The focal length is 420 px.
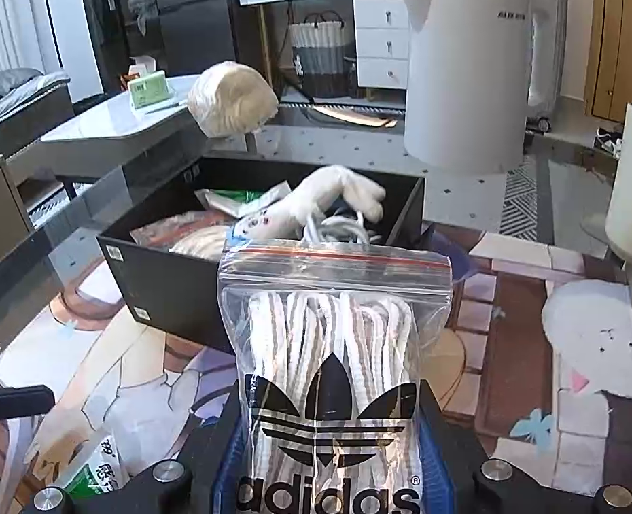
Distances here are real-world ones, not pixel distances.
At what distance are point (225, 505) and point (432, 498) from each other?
44 mm

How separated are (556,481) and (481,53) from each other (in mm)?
366

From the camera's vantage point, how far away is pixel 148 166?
1.722ft

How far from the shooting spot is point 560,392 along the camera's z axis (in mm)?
200

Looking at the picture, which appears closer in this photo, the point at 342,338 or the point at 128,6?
the point at 342,338

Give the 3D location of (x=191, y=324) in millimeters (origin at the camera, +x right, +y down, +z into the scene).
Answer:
(-77, 41, 246)

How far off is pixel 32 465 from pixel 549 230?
0.432 metres

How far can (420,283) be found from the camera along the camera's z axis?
0.134 meters

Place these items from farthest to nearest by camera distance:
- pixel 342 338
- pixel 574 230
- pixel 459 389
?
pixel 574 230 → pixel 459 389 → pixel 342 338

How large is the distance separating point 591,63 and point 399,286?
2427mm

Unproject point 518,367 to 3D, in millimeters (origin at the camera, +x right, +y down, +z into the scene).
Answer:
(118, 63, 218)

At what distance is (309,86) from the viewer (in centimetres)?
219.2

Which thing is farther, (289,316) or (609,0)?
(609,0)

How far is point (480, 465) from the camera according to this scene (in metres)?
0.075

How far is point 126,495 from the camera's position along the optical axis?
6.5 cm

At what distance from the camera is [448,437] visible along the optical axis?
0.086m

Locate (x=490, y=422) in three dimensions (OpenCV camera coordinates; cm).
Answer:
(9.1, 8.5, 19.2)

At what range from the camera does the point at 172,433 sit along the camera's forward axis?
0.670ft

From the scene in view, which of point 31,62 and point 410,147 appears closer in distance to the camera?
point 410,147

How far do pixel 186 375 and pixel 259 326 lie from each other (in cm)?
14.2

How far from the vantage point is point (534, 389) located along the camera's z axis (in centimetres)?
20.5

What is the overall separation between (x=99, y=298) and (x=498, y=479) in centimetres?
31.6

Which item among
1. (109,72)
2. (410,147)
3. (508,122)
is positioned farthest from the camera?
(109,72)
